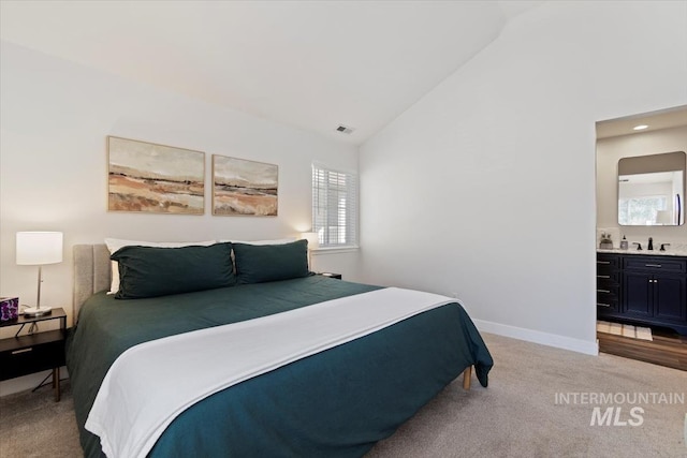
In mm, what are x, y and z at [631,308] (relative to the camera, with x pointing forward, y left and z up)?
(3570, -3328, -917)

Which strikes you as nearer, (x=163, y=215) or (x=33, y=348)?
(x=33, y=348)

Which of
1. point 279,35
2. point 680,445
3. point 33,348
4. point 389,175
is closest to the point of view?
point 680,445

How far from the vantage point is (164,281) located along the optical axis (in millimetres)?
2273

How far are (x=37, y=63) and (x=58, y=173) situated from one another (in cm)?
81

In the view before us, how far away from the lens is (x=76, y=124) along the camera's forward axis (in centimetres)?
246

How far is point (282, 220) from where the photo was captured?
388 centimetres

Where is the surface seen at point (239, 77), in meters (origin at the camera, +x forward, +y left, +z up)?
(2.99, 1.00, 1.46)

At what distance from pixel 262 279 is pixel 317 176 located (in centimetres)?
196

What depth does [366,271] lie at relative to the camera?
4.77 meters

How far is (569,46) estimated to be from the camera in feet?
9.80

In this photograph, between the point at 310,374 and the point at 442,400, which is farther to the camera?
the point at 442,400

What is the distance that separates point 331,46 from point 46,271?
301cm

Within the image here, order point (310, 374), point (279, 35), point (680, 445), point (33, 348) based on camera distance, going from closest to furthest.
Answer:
point (310, 374) → point (680, 445) → point (33, 348) → point (279, 35)

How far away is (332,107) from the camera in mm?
3766

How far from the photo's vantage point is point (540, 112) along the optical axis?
10.4 feet

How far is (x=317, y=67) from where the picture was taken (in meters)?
3.10

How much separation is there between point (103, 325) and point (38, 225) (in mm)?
1297

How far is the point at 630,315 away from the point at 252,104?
4937mm

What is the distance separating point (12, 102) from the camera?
86.8 inches

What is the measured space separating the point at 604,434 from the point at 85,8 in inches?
166

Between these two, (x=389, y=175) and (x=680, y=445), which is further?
(x=389, y=175)

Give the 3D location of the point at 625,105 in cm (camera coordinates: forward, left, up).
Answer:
(276, -252, 110)
